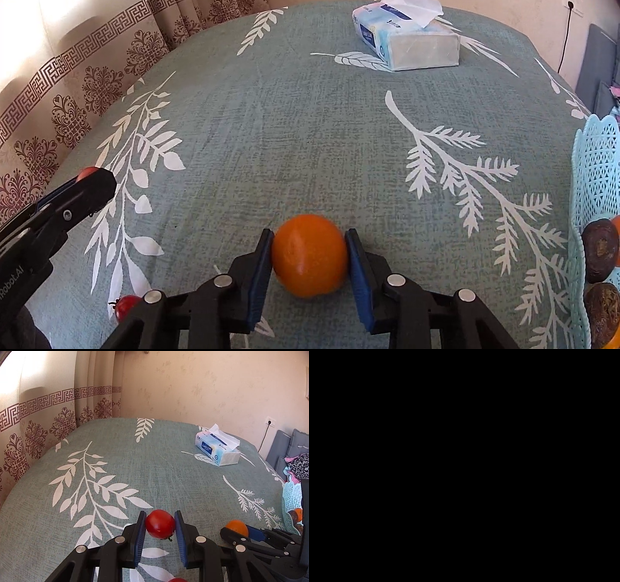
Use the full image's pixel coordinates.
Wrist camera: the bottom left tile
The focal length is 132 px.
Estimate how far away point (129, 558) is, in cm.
6.6
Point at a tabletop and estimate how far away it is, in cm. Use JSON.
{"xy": [166, 476], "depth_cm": 27.0}
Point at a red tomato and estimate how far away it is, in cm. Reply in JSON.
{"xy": [160, 523], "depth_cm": 10.9}
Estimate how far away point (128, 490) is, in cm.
23.0
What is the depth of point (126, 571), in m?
0.129
